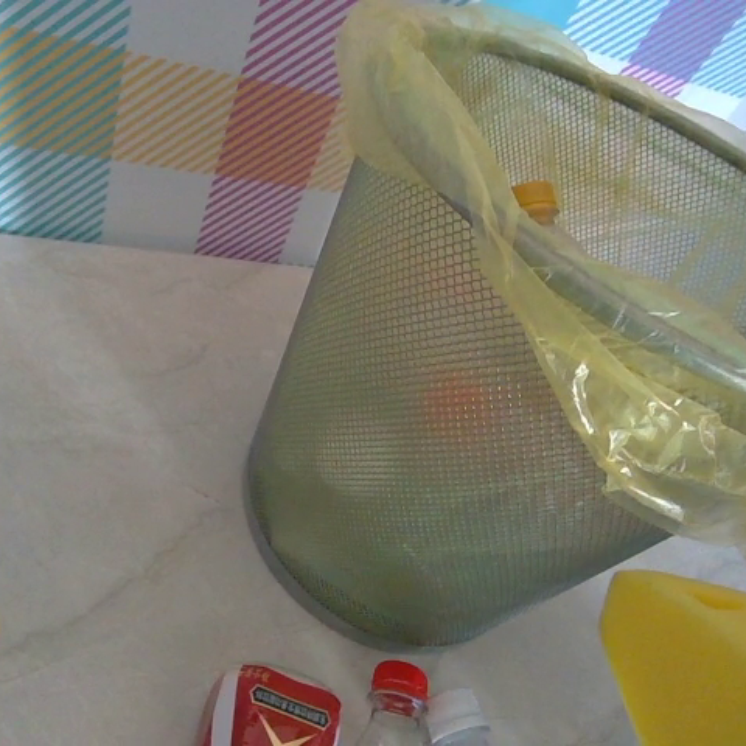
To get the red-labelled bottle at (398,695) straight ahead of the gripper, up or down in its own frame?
Down.
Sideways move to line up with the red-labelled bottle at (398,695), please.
2.2 inches to the right.
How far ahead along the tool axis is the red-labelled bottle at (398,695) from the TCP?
5.7 inches.
